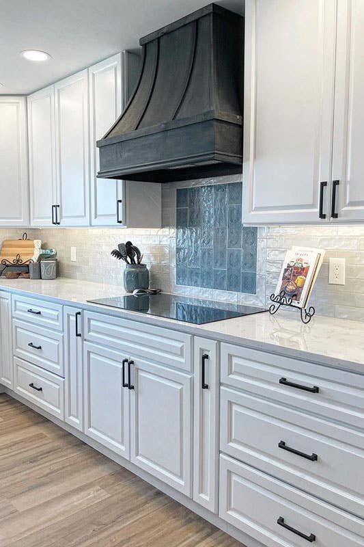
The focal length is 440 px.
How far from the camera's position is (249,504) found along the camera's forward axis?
68.8 inches

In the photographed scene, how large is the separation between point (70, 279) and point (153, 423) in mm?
1841

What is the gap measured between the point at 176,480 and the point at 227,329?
79 centimetres

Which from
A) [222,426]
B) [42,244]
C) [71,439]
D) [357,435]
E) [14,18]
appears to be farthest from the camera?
[42,244]

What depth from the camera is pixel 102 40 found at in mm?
2535

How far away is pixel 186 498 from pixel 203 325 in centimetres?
85

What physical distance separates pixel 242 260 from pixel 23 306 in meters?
1.62

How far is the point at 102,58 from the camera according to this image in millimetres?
2801

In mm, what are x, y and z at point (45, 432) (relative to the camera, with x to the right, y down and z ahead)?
(-904, 1051, 2904)

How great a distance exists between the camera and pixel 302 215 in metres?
1.86

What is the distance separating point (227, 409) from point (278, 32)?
63.7 inches

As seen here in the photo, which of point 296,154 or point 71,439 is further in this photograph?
point 71,439

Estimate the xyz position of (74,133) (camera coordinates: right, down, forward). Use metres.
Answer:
(-0.75, -0.98, 3.09)

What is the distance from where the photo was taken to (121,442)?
2.36 meters

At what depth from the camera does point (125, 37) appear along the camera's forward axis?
250cm

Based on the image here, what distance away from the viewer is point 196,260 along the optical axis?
272 cm

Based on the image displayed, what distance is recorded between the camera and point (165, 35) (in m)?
2.39

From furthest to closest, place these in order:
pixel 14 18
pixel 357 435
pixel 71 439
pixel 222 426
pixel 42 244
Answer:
pixel 42 244, pixel 71 439, pixel 14 18, pixel 222 426, pixel 357 435

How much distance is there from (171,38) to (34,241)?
2.21 meters

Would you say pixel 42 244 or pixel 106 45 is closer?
pixel 106 45

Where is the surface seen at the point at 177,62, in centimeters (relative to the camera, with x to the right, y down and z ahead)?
(-2, -111, 232)

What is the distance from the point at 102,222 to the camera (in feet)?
9.57

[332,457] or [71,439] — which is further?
[71,439]
